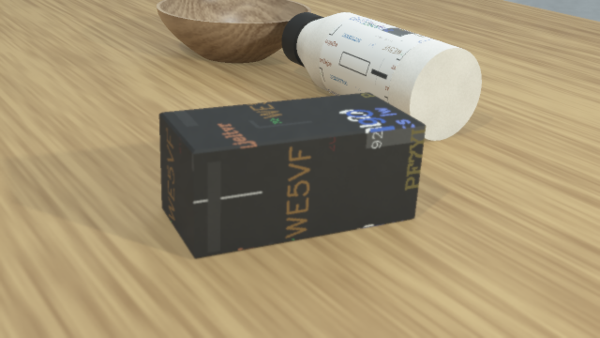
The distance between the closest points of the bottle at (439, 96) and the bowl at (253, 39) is 0.9 centimeters.
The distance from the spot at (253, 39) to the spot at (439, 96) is 13.6 centimeters.
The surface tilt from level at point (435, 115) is 90°.
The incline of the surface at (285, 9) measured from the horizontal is 64°.
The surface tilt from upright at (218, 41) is 40°.
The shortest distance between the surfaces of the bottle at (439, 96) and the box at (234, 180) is 4.4 centimeters.
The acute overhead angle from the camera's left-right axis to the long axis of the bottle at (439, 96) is 57°.
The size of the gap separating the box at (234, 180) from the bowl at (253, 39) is 15.4 centimeters.
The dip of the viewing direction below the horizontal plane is 23°.
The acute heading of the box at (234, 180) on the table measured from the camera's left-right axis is 25°.
